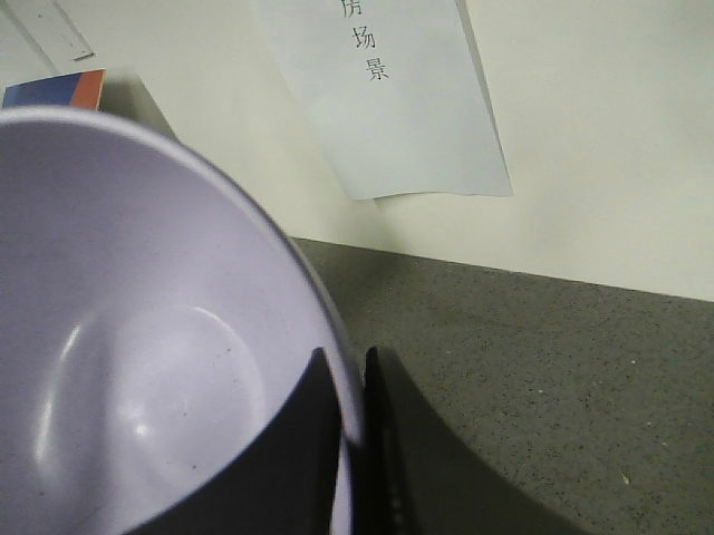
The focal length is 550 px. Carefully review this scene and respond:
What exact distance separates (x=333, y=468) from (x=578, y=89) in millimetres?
430

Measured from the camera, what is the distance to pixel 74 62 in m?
0.906

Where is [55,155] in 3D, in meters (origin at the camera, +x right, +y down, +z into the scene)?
(-0.066, -0.024, 0.121)

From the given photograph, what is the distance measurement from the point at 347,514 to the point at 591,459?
407 millimetres

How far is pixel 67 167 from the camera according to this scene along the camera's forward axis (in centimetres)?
12.5

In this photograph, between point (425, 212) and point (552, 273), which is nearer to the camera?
point (552, 273)

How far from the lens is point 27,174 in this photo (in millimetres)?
127

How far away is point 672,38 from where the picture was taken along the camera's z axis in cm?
36.9

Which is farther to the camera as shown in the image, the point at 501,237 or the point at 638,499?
the point at 501,237

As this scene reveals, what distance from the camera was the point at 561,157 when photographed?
48.8 centimetres

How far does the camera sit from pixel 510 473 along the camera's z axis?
46.6 cm

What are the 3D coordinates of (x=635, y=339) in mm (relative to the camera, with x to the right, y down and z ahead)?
(256, 69, 510)

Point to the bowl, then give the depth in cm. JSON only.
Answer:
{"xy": [135, 336], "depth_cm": 16.1}

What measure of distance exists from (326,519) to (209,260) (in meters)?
0.094

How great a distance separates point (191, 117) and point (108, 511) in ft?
2.450

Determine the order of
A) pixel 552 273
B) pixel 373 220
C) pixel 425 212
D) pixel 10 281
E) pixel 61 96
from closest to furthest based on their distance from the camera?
1. pixel 10 281
2. pixel 552 273
3. pixel 425 212
4. pixel 373 220
5. pixel 61 96

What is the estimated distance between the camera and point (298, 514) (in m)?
0.060

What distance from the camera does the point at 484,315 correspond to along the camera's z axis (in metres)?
0.607
